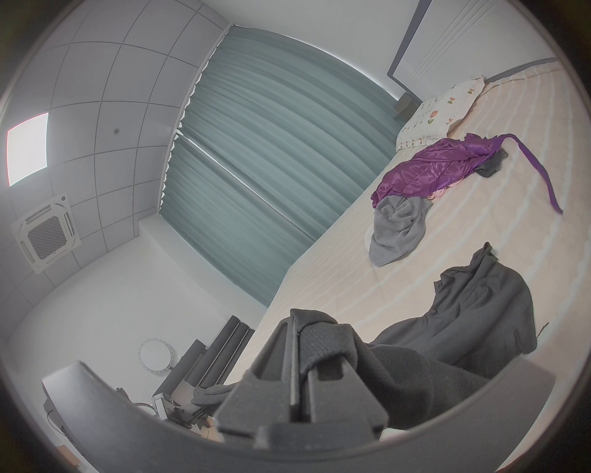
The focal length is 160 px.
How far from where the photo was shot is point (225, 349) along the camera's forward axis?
1875 millimetres

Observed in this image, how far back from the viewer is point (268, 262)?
87.55 inches

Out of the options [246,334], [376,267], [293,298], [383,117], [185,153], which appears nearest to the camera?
[376,267]

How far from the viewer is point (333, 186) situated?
1.572 meters

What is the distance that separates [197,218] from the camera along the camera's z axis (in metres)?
2.276

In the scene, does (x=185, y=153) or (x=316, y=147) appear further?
(x=185, y=153)

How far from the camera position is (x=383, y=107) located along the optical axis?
1128 millimetres

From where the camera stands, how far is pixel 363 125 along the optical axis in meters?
1.250

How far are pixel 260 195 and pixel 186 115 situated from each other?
1.636 meters

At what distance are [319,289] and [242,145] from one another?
5.719 ft

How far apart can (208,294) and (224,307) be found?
319 mm

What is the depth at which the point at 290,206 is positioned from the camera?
1.792 m

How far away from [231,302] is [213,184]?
1.835 metres

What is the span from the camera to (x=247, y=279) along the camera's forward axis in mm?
2504

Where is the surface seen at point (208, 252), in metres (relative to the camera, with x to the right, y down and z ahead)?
(-1.479, 0.272, 2.521)

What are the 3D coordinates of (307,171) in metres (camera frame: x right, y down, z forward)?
(0.127, -0.674, 1.578)

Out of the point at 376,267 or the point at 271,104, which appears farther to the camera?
the point at 271,104

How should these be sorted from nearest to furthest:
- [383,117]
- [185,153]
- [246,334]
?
[383,117] → [185,153] → [246,334]

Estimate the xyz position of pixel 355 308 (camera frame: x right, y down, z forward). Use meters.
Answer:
(0.159, 0.189, 0.385)

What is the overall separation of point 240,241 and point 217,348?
61.63 inches

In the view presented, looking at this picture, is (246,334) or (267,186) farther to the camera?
(246,334)

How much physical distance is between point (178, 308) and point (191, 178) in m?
2.007

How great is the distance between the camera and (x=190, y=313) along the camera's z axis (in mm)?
2119
